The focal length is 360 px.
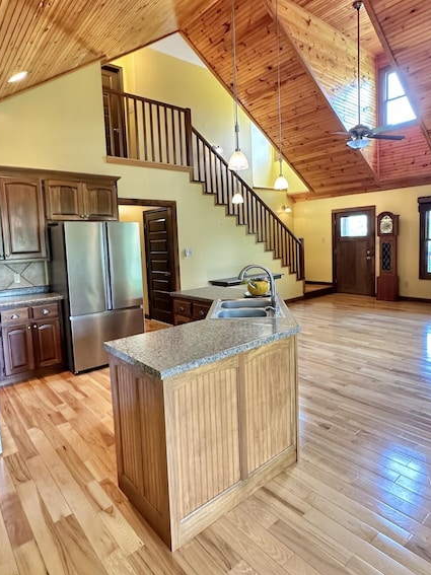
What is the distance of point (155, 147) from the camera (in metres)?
6.68

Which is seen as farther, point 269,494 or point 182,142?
point 182,142

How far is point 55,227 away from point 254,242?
3.95 m

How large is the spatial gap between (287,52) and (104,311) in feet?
15.9

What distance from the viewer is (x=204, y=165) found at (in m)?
6.34

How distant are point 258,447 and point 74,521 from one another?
1090 mm

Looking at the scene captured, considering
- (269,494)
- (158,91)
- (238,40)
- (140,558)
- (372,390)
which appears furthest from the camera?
(158,91)

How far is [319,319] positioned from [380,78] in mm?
4943

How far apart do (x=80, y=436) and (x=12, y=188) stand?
2.90 m

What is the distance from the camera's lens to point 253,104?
687 centimetres

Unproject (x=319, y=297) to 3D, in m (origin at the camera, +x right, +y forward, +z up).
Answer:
(2.51, 8.62, -0.21)

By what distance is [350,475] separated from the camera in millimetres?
2319

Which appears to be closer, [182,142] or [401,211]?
[182,142]

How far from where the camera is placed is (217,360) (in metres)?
1.85

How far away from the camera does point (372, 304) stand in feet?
24.8

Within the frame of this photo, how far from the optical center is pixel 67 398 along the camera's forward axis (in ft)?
11.9

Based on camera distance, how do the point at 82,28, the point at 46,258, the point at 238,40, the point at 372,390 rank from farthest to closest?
1. the point at 238,40
2. the point at 46,258
3. the point at 372,390
4. the point at 82,28

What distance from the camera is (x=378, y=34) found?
190 inches

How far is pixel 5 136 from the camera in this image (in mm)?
4070

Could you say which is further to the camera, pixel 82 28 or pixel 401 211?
pixel 401 211

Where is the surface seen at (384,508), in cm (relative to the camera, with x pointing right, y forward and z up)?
(93, 204, -121)

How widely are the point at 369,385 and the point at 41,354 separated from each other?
3587mm

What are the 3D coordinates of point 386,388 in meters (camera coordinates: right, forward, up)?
(1.65, 3.50, -0.96)
